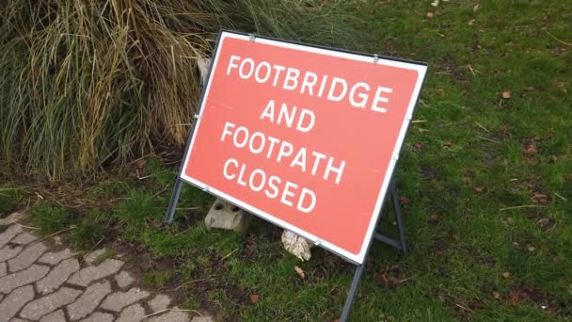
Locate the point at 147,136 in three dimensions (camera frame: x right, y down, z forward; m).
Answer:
(-1.07, -0.18, 3.56)

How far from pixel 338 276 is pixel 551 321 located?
102 cm

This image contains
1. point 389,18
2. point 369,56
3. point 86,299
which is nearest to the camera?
point 369,56

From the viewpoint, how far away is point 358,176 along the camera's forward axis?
2.07 meters

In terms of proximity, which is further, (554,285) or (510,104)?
(510,104)

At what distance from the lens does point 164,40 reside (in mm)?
3527

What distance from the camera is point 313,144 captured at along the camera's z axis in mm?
2238

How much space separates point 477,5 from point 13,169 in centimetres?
518

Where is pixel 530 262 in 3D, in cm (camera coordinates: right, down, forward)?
(128, 53, 242)

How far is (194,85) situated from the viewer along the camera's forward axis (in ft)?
11.8

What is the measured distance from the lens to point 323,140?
2213 millimetres

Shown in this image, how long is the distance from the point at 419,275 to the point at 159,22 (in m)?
2.62

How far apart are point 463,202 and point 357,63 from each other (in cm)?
127

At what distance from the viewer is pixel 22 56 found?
3441mm

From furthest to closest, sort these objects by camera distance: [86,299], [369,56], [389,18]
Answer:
[389,18] → [86,299] → [369,56]

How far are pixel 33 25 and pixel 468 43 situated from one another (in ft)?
13.2

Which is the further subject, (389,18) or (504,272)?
(389,18)

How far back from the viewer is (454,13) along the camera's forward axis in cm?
551

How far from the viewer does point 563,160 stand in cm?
310

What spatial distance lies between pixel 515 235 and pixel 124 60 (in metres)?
2.83

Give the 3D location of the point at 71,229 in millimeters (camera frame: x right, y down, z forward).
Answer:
(-1405, 446, 3018)

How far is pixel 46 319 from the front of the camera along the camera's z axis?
2396 mm

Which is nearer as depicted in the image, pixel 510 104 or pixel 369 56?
pixel 369 56
